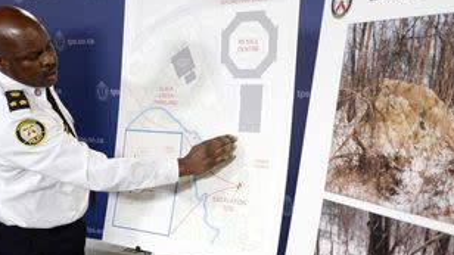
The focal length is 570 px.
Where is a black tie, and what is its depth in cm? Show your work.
Location: (58, 111)
Endpoints: (46, 87), (74, 136)
Span in the image = sqrt((74 - 46)^2 + (136 - 87)^2) = 56 px
Real span: about 24.8 cm
Distance from the camera = focal length * real span / span in the image = 570 * 24.8 / 56 = 252.4 cm
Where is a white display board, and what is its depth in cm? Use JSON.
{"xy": [207, 95], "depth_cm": 234.6}
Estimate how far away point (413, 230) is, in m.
1.561
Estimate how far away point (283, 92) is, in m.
2.137
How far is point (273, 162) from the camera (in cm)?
217.0
